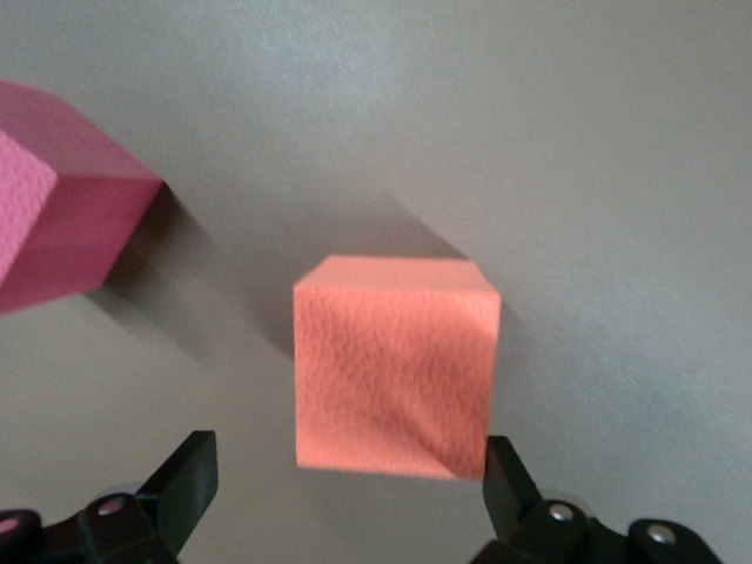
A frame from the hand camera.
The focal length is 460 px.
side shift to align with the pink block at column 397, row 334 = 1.6 cm to the right.
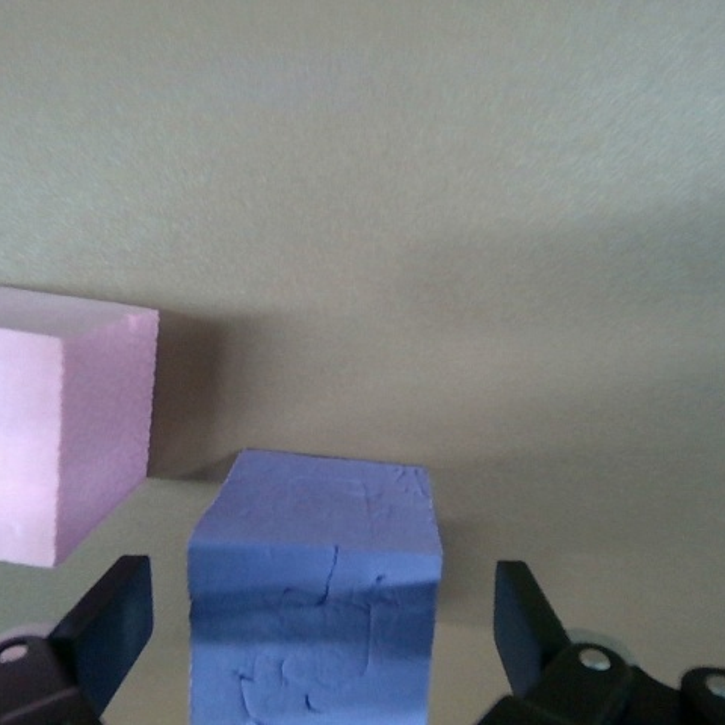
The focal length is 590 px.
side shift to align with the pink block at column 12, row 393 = 7.1 cm to the left.
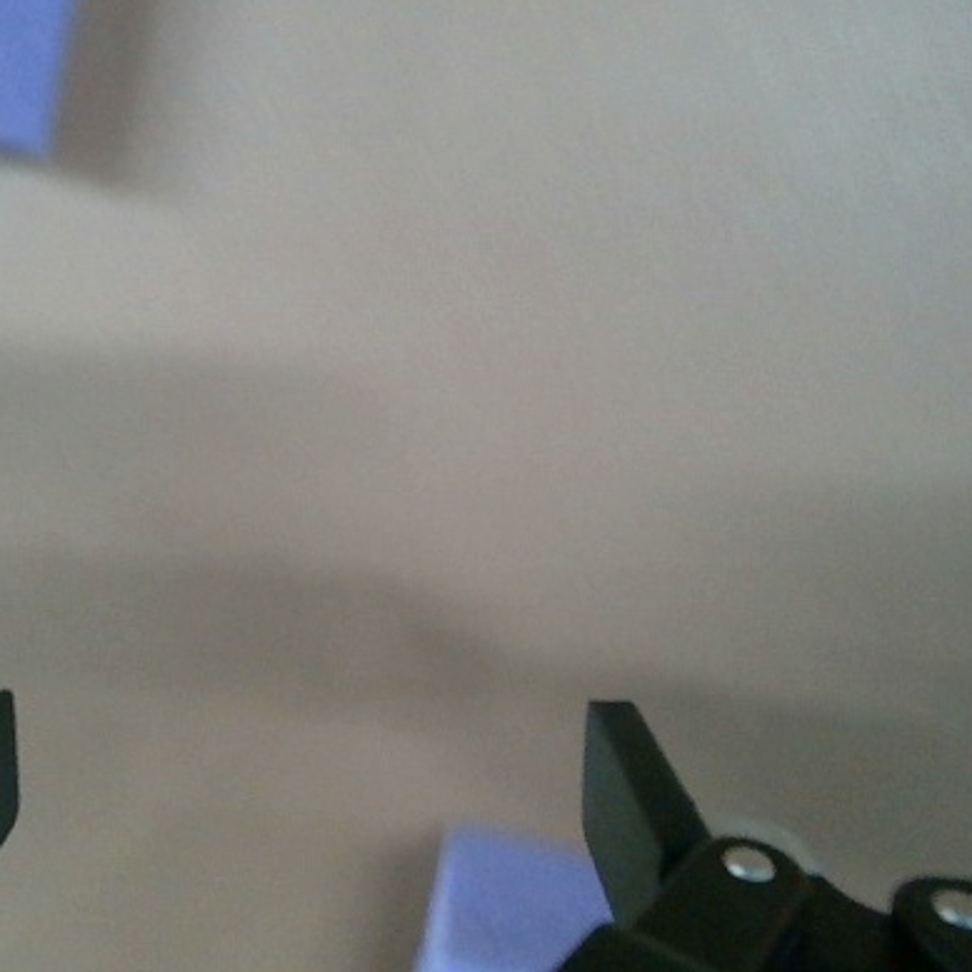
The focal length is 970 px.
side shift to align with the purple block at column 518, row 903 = 5.0 cm to the right.
